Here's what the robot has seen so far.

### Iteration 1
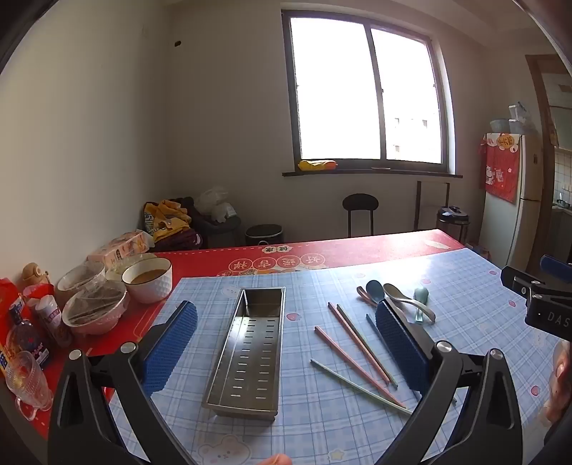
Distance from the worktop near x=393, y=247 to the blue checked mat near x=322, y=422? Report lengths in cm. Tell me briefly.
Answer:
approx 60.8 centimeters

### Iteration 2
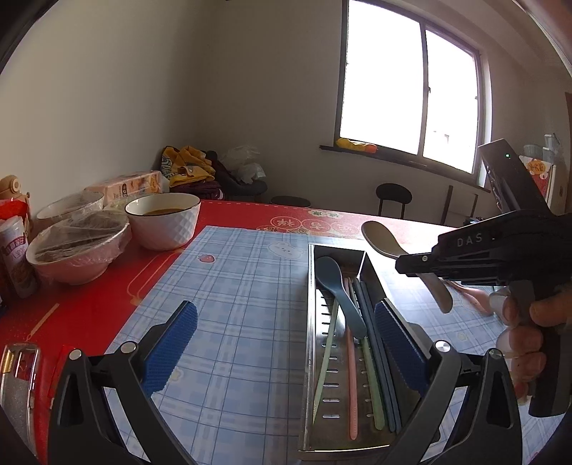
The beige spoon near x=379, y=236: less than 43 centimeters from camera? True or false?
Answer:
true
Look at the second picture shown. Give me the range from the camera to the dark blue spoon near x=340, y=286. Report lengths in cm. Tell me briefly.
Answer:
26.7 centimeters or so.

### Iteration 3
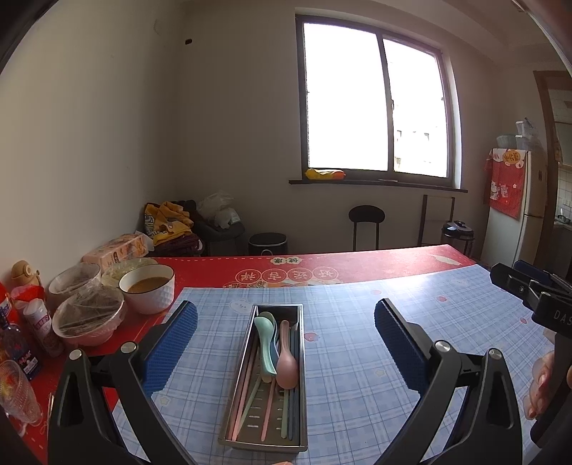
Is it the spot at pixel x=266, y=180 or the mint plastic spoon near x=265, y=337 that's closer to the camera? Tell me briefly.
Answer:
The closer one is the mint plastic spoon near x=265, y=337.
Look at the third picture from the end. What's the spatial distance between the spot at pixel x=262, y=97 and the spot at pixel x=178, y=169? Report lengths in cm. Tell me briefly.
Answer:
About 74.3 centimeters, straight-line.
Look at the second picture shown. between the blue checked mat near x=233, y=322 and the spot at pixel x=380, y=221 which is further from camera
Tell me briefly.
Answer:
The spot at pixel x=380, y=221 is farther.
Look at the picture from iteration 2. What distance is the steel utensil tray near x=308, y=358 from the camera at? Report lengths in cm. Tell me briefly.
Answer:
Estimated at 14.4 centimeters.
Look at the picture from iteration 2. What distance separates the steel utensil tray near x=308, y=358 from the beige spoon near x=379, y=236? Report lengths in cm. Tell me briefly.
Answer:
I'd say 16.4 centimeters.
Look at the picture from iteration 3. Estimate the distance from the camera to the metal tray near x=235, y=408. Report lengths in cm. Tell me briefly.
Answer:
Approximately 21.3 centimeters.
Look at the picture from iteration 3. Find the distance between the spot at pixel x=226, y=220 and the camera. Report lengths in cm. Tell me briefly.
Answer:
Looks like 117.1 centimeters.
